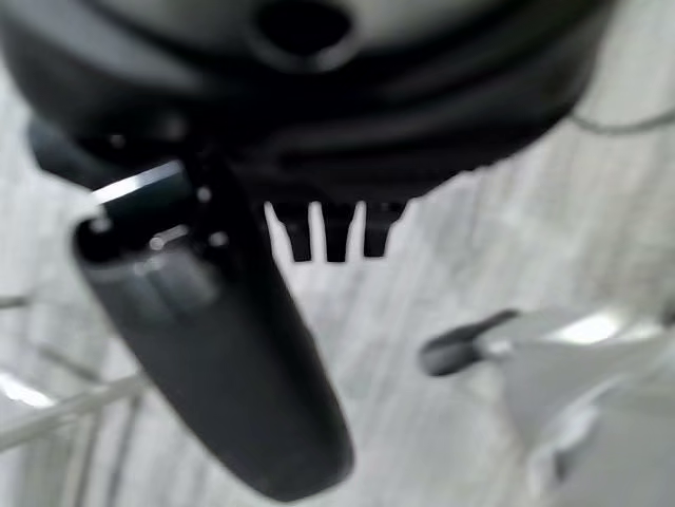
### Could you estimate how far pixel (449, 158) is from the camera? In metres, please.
0.067

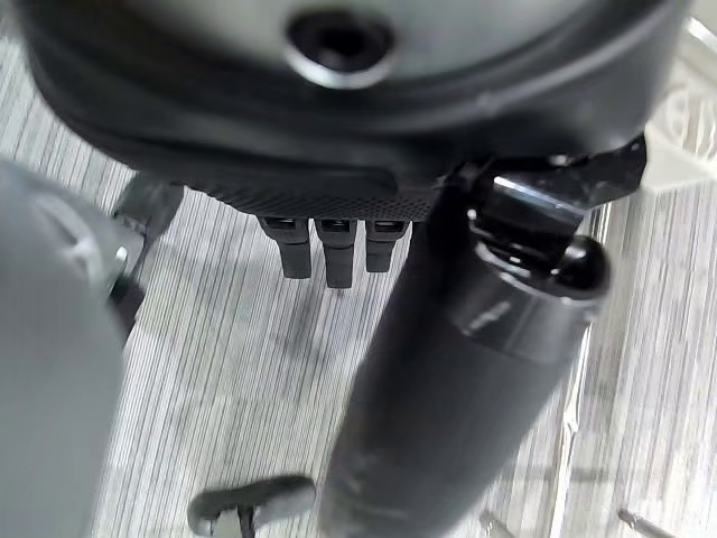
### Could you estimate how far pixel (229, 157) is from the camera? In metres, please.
0.062

